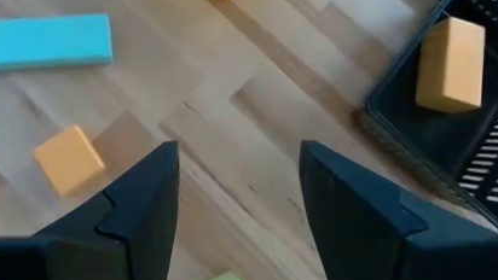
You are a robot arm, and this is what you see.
Sideways direction for the teal block @ (36, 41) to reach alignment with the gripper, in image terms: right.
Since the black bin @ (490, 133) won't move, the teal block @ (36, 41) must go to the right in the image to meet it.
In image terms, the vertical direction the black bin @ (490, 133) must move to reach the teal block @ (36, 41) is up.
